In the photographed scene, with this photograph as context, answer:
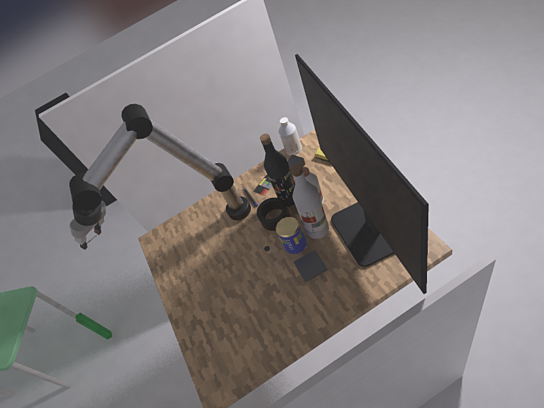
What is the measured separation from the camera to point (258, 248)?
1353 mm

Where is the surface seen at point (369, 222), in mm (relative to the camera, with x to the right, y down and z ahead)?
(294, 54, 1236)

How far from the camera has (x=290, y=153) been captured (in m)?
1.56

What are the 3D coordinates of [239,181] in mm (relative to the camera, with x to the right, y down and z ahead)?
(-123, -87, 1562)

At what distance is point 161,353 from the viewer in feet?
7.47

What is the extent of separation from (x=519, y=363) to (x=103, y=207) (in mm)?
1798

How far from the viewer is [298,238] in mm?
1243

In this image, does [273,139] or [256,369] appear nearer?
[256,369]

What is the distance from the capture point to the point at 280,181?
1.32m

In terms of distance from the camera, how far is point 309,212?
3.936 feet

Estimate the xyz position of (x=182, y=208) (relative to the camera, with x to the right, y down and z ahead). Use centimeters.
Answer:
(-39.9, 2.0, 182.8)

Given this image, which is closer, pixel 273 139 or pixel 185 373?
pixel 273 139

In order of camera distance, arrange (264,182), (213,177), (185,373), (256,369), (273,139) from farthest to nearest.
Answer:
(185,373)
(273,139)
(264,182)
(213,177)
(256,369)

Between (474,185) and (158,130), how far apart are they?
1938 millimetres

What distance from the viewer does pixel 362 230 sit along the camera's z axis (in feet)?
4.17

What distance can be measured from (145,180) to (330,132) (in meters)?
0.85

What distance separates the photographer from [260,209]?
1.39 m

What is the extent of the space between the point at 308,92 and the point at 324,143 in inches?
6.99

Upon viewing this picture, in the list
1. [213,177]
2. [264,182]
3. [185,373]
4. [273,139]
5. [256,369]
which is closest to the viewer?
[256,369]

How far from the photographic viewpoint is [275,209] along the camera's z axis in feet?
4.69

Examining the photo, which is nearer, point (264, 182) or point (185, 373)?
point (264, 182)

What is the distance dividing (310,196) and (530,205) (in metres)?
1.63

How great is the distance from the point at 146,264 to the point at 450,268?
6.032 feet
